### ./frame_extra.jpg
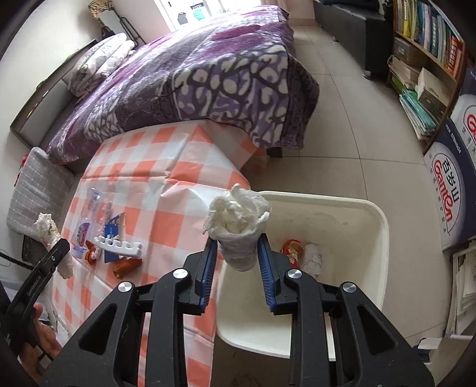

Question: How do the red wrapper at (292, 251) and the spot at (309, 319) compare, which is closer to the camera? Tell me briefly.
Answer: the spot at (309, 319)

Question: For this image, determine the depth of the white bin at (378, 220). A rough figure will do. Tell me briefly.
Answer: About 8 inches.

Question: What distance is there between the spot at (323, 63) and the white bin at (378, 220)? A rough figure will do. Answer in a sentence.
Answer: My estimate is 45 inches.

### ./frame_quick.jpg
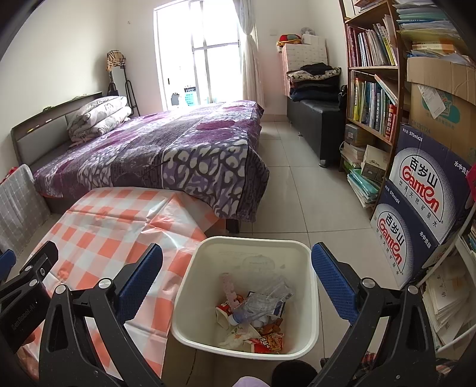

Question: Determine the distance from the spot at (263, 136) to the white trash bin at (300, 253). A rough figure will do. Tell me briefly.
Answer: Roughly 66 inches.

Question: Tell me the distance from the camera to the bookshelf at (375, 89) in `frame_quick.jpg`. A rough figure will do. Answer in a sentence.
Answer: The bookshelf at (375, 89) in `frame_quick.jpg` sits about 23 inches away.

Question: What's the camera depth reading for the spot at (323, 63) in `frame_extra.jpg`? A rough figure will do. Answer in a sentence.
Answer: It's roughly 33 inches from the lens.

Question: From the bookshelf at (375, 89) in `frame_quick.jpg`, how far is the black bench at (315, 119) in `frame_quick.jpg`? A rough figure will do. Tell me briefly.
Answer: Estimated: 20 inches.

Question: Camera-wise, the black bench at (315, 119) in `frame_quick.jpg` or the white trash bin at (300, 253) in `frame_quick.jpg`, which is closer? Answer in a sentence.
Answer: Pretty sure it's the white trash bin.

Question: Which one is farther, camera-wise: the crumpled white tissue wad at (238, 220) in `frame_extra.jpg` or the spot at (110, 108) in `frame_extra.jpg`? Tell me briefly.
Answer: The spot at (110, 108) in `frame_extra.jpg`, by depth.

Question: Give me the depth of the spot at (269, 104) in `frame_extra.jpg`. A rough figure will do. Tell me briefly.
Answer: Maybe 14 inches.

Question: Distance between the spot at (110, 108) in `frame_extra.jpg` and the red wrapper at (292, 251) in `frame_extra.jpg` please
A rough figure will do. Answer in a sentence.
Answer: The distance is about 29 inches.

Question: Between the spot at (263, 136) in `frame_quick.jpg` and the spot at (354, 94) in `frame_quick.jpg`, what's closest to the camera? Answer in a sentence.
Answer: The spot at (354, 94) in `frame_quick.jpg` is closer.

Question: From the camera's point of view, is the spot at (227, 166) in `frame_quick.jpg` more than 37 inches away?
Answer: nope

